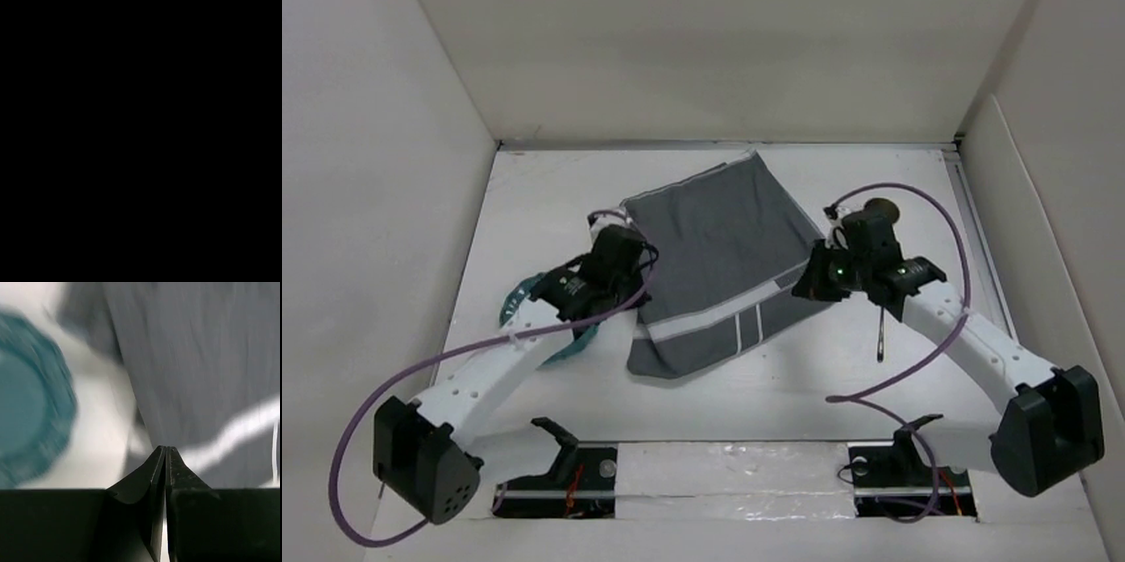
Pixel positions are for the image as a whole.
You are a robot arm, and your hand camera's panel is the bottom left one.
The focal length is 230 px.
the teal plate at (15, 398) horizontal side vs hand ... Left.
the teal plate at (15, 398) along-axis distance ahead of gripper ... 101 millimetres.
